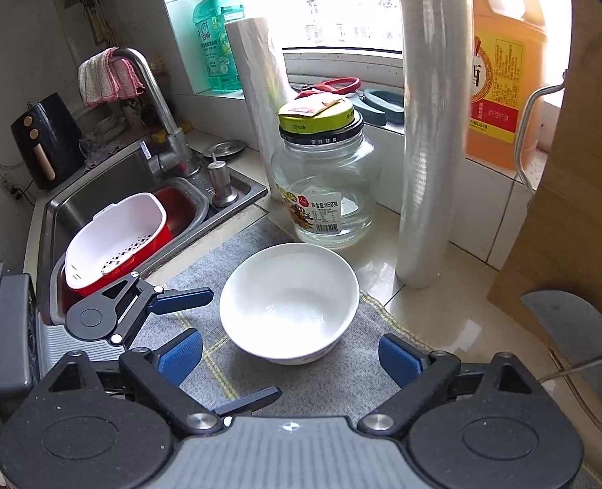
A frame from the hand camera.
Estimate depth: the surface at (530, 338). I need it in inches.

8.4 inches.

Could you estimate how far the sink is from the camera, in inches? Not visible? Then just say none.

29.4 inches.

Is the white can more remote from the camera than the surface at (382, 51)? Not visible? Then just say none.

none

